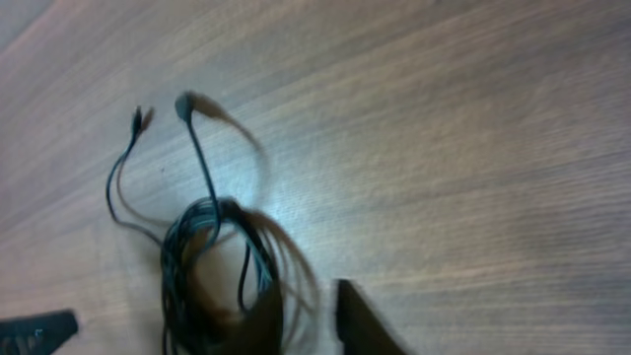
1. The surface at [521, 221] is how far from the camera?
A: 16.4 cm B: 28.4 cm C: 49.3 cm
A: 16.4 cm
2. The surface at [312, 157] is how far from the camera?
A: 57.9 cm B: 35.6 cm C: 13.4 cm D: 21.9 cm
D: 21.9 cm
3. The surface at [583, 312] is how far from the camera?
A: 15.1 cm B: 10.1 cm C: 6.8 cm
A: 15.1 cm
4. The surface at [507, 319] is how far from the camera?
A: 166.6 cm B: 16.4 cm C: 35.5 cm D: 76.9 cm
B: 16.4 cm
5. The surface at [358, 241] is how far from the camera?
A: 20.2 cm B: 37.4 cm C: 10.9 cm
A: 20.2 cm
